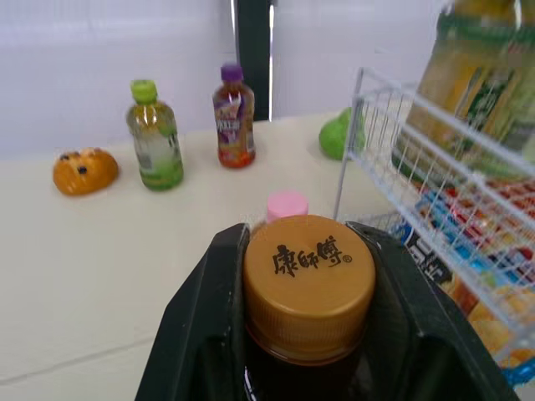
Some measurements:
How wide is the purple-capped bottle located at (232, 117), so I know how far to open the claw? In millimetres, please.
57 mm
Guess the length of the purple-capped bottle located at (232, 117). In millimetres, please.
158 mm
What gripper opening do I need for the gold-brown cap located at (308, 280)? In millimetres, please.
27 mm
dist the purple-capped bottle located at (232, 117) to the gold-brown cap located at (308, 280)? In millimetres, please.
435 mm
